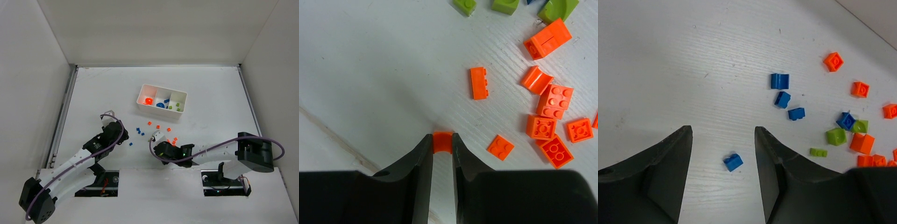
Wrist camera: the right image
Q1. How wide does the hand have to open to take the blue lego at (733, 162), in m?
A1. 0.017 meters

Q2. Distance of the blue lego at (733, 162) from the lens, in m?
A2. 0.216 meters

